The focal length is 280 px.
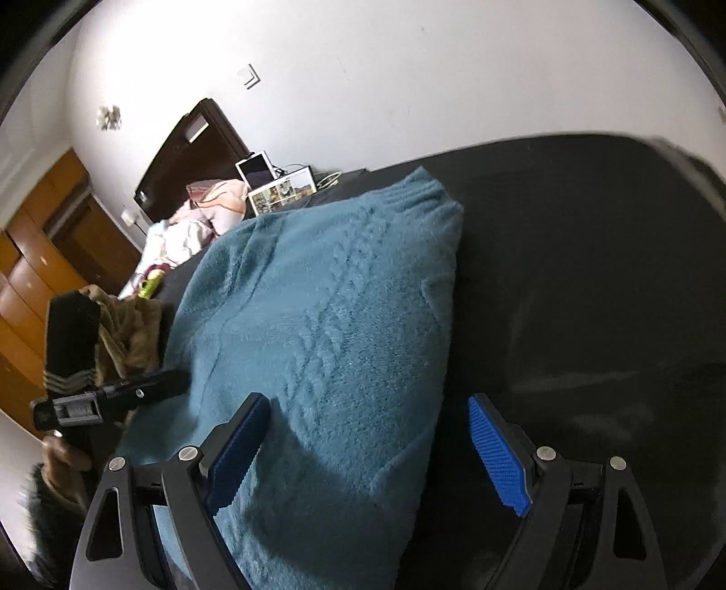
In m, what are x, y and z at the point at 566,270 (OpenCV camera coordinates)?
(0.123, -0.031, 0.138)

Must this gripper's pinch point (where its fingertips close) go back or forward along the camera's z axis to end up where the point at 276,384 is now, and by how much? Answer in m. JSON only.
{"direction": "back", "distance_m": 0.020}

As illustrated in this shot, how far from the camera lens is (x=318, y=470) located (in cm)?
8.4

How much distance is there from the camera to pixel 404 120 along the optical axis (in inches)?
26.82

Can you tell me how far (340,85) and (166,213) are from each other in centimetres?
172.4

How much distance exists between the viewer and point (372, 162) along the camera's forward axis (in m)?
0.860

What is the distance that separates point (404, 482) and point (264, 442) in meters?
0.054

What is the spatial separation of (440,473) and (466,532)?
0.103ft

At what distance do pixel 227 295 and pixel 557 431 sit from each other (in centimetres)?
20.7

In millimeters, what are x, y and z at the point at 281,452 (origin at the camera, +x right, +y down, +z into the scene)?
(-31, 48, 90)

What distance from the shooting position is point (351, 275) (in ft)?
0.433

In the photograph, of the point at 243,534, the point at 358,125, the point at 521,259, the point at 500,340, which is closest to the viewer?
the point at 243,534

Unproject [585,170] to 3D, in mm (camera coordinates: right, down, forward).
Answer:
(214, -147, 181)

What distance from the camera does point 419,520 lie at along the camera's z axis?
0.325 feet

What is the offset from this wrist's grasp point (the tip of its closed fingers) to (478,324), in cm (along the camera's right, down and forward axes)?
(6.1, -3.5, 1.8)

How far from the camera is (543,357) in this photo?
0.119m

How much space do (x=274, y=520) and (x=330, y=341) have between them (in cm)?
7.3

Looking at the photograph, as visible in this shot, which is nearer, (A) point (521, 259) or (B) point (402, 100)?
(A) point (521, 259)

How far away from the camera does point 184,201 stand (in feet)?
4.547

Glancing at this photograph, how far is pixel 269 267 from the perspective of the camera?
0.174 metres

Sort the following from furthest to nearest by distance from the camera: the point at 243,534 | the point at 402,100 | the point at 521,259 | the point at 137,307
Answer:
the point at 402,100
the point at 137,307
the point at 521,259
the point at 243,534

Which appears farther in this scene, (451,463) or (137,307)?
(137,307)

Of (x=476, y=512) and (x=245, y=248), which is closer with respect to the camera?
(x=476, y=512)

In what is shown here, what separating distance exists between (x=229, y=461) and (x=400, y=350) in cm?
7.2

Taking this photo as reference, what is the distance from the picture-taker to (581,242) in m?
0.143

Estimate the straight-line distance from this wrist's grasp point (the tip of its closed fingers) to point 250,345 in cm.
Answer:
6.3

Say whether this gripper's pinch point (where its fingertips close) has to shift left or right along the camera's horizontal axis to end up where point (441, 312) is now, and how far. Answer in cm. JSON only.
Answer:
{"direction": "right", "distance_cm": 3.2}
